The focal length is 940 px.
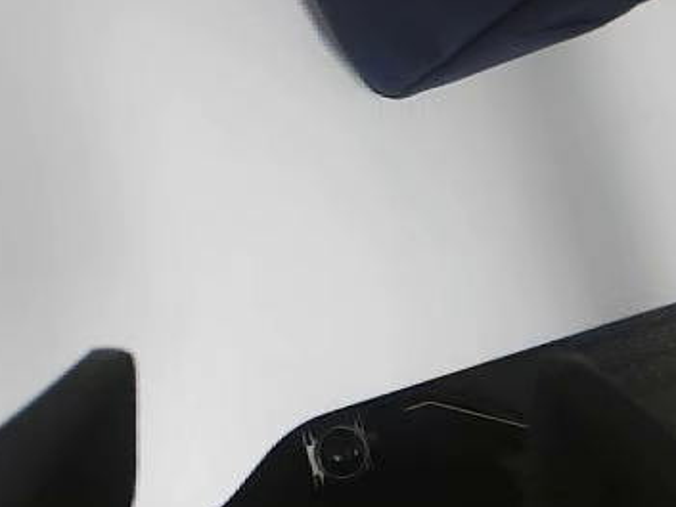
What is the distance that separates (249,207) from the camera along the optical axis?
0.396 meters

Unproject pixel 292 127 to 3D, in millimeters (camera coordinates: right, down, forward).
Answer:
(-20, -55, 404)

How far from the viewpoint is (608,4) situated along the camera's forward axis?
31.9cm

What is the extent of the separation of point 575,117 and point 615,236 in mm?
58

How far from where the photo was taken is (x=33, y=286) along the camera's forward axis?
0.368 m

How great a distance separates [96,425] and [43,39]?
1.033 ft

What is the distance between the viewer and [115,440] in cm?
10.6

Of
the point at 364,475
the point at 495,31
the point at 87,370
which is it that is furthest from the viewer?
the point at 364,475

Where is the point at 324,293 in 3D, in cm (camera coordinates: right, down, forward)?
(-0.6, 1.7, 40.0)

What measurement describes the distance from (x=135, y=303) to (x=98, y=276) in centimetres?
1.8

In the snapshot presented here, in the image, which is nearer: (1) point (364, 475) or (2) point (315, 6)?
(2) point (315, 6)

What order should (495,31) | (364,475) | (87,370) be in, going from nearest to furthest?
(87,370)
(495,31)
(364,475)

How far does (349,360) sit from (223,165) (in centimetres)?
9.8

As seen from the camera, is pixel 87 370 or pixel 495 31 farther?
pixel 495 31

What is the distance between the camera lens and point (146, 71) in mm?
389

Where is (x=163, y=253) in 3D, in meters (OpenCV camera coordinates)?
(-0.071, 0.000, 0.384)

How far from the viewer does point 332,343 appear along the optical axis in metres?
0.399

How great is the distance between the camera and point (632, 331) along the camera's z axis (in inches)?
51.27

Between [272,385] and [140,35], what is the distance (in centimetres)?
15.6

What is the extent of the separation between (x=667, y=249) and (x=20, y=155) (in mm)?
288

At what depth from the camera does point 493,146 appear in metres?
0.429

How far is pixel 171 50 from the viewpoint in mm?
393

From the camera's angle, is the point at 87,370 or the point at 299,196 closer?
the point at 87,370
